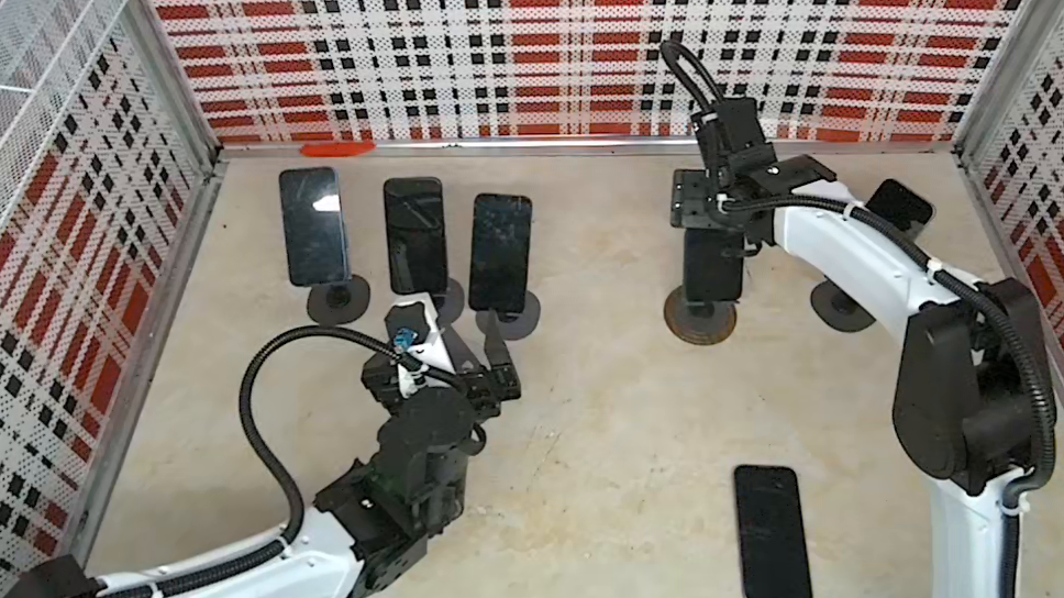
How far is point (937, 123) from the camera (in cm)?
124.2
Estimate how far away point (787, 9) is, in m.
1.112
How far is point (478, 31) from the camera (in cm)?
113.2
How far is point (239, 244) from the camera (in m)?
1.140
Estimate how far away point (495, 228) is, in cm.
97.3
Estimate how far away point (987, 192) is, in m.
1.227
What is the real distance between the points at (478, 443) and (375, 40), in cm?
71.0
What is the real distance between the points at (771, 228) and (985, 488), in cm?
25.9
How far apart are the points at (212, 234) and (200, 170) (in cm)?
16.4
